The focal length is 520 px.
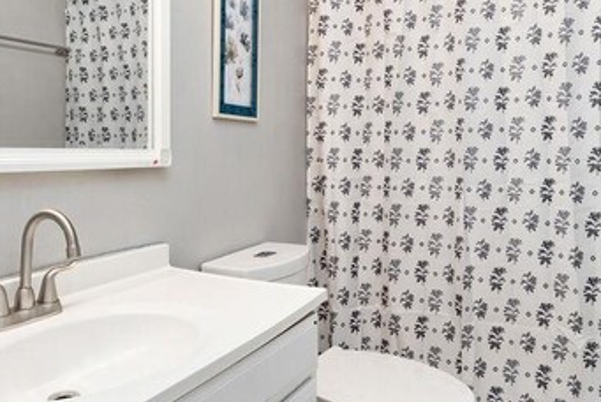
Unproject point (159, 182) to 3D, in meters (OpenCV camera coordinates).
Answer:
(-0.39, -0.05, 1.43)

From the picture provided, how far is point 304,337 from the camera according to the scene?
115 cm

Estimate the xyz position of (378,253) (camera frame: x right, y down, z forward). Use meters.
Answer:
(0.31, 0.21, 2.17)

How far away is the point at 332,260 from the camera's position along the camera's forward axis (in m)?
2.24

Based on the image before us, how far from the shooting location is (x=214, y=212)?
5.48ft

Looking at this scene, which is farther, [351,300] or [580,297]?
[351,300]

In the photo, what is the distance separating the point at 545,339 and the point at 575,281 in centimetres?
24

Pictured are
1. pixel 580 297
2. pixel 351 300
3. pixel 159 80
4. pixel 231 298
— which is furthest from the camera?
pixel 351 300

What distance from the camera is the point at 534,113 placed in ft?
6.22

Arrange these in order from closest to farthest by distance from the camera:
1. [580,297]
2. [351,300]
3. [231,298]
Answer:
1. [231,298]
2. [580,297]
3. [351,300]

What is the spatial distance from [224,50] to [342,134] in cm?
72

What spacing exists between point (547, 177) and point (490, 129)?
0.25 m

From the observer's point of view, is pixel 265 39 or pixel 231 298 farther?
pixel 265 39

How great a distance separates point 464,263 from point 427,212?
9.2 inches

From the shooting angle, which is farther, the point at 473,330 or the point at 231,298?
the point at 473,330

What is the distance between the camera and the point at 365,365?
5.57 ft

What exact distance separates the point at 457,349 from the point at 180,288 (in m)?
1.26

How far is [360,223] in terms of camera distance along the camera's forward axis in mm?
2188

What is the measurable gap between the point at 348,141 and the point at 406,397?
106 centimetres

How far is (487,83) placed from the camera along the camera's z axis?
1.95m

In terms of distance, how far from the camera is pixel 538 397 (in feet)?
6.45

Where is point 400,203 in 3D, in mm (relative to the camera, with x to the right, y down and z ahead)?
(397, 7, 2115)

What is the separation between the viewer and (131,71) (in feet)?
4.26
